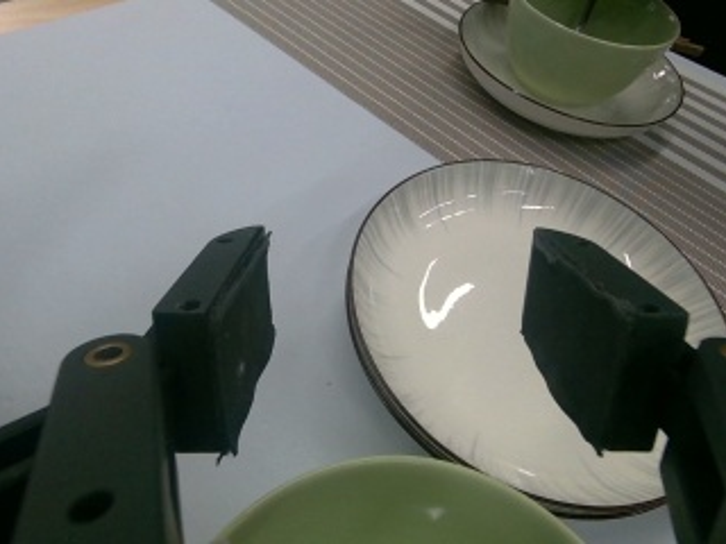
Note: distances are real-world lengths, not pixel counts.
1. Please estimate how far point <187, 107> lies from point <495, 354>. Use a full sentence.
The estimated distance from point <495, 354> to point <187, 107> is 25.2 centimetres.
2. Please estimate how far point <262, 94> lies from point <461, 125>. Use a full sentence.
The estimated distance from point <461, 125> to point <262, 94> is 14.5 centimetres.
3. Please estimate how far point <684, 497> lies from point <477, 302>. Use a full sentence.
The estimated distance from point <477, 302> to point <684, 497> is 18.7 centimetres.
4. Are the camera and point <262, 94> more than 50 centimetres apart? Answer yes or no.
No
